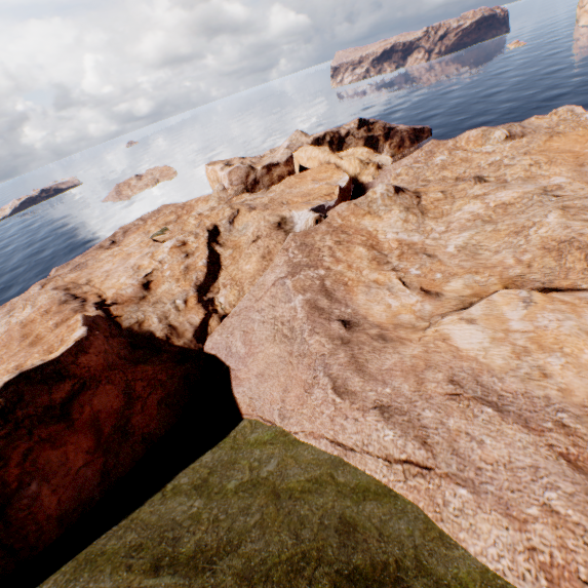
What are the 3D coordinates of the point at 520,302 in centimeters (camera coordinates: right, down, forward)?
(1260, 42, 1823)

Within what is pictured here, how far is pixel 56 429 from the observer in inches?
642

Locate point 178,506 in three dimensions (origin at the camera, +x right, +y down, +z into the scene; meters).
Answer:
(-4.96, 9.06, 14.36)

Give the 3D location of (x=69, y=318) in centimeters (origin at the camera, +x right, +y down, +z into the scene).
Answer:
(-1962, 210, 2880)

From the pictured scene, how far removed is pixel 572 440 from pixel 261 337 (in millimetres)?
18318

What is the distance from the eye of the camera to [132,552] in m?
12.1

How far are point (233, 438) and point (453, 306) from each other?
15725 mm

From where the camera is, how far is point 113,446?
18.2 metres

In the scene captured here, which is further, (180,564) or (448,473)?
(448,473)

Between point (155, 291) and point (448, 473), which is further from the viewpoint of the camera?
point (155, 291)

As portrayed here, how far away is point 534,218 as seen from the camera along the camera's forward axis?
2324cm

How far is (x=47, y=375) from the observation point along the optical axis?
17.4m

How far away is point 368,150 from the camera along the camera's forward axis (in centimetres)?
6034

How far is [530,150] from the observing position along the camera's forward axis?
32638 mm

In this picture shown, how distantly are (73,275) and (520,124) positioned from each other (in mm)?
68031

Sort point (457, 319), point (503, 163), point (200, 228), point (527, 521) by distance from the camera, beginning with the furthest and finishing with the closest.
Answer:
point (200, 228) → point (503, 163) → point (457, 319) → point (527, 521)

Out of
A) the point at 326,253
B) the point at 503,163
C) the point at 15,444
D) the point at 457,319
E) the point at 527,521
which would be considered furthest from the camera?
the point at 503,163

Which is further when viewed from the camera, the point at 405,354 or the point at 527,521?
the point at 405,354

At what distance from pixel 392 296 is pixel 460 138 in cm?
4068

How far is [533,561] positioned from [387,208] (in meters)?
28.2

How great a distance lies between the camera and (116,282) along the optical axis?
3776 centimetres

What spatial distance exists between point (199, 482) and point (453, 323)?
15.6m

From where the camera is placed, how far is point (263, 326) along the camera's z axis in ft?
84.4
